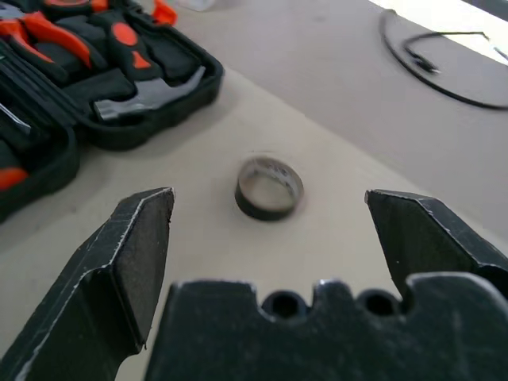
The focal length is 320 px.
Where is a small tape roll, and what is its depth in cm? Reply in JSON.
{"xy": [268, 194], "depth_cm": 23.7}
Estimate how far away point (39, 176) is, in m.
0.190
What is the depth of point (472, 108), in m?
0.397
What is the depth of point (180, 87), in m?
0.272
